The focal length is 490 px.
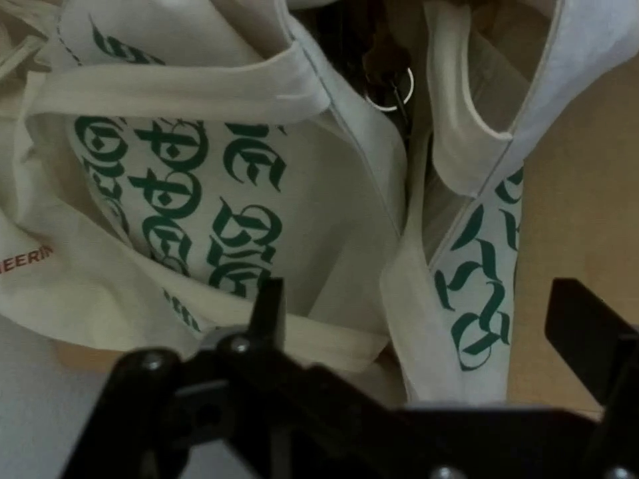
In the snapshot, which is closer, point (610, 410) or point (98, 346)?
point (610, 410)

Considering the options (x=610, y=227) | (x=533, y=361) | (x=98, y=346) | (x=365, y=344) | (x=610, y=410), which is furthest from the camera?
(x=98, y=346)

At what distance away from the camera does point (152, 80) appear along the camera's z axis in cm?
18.5

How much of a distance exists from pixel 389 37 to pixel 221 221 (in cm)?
14.8

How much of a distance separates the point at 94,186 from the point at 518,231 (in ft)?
0.861

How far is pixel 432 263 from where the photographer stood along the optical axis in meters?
0.196

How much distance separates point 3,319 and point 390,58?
440 millimetres

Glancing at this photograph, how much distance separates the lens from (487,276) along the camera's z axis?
27.3 centimetres

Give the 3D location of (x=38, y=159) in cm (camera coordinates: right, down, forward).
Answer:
(-18.7, -5.3, 32.7)

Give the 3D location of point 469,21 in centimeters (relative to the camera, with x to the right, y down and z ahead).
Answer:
(6.2, -9.0, 20.2)

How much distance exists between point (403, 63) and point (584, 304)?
0.653ft

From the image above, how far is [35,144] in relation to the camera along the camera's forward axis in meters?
0.309

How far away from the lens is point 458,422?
9.1cm

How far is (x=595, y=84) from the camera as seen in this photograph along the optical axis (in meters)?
0.263

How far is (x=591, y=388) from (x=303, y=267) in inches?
6.91

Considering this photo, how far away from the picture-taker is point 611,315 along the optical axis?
130mm

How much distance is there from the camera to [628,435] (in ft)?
0.253

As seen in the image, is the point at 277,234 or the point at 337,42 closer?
the point at 277,234

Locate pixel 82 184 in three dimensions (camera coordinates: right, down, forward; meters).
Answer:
(-0.152, -0.035, 0.316)

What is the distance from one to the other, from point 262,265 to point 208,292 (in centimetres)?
3.4

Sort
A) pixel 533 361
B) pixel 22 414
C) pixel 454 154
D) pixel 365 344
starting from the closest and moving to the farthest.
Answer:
pixel 454 154
pixel 365 344
pixel 533 361
pixel 22 414

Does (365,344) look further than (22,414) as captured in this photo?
No

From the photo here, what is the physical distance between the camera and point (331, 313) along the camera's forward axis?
0.286 m
